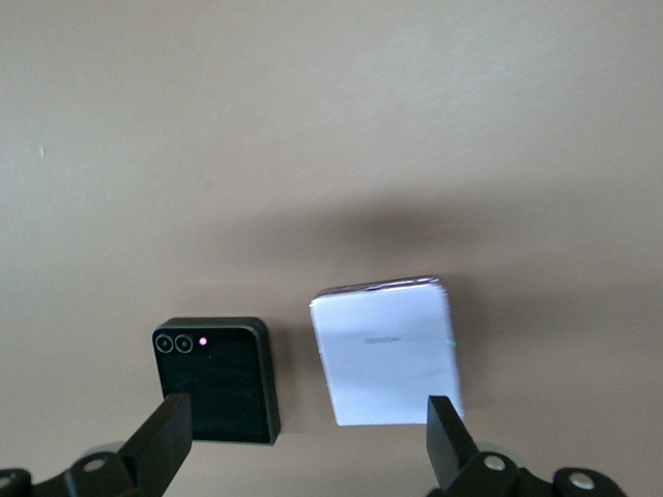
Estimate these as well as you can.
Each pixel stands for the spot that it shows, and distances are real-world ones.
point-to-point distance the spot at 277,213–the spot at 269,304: 2.2 in
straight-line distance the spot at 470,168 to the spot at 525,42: 2.4 in
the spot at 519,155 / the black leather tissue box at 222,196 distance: can't see any black leather tissue box
